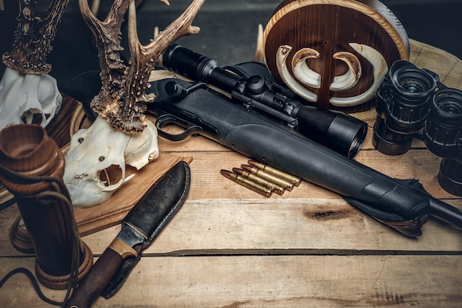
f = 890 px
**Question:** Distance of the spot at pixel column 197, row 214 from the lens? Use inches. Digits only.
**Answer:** 45.1

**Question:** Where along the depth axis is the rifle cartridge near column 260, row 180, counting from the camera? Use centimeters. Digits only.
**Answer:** 117.6

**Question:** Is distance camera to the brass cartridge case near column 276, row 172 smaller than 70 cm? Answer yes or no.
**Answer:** No

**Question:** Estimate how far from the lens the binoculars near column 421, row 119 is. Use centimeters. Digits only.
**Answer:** 114.1

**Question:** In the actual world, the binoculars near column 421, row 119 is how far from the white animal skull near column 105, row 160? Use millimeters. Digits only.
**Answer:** 405

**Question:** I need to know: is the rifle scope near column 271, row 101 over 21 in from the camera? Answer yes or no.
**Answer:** Yes

